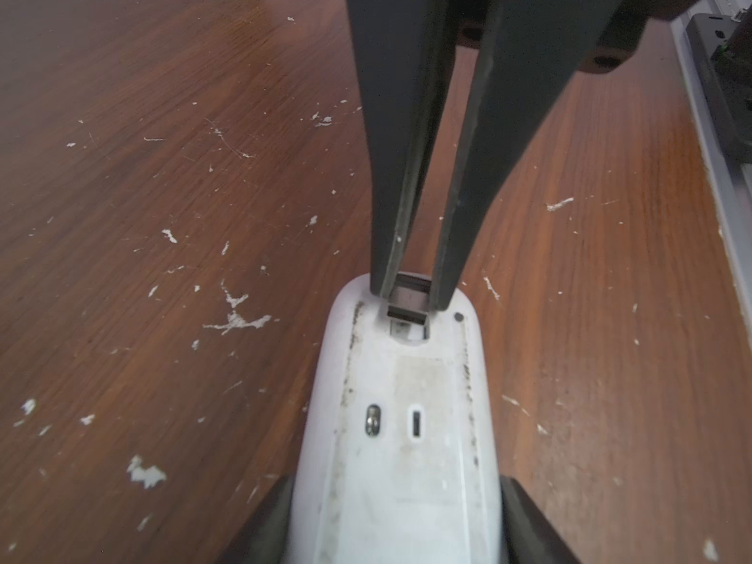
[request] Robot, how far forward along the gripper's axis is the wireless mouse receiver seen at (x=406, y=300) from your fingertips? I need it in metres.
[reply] About 0.036 m along the axis.
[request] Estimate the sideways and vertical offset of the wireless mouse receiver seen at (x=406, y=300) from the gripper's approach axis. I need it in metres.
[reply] You'd move 0.004 m right and 0.037 m up.
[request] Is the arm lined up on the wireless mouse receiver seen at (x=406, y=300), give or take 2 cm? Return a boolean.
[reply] false
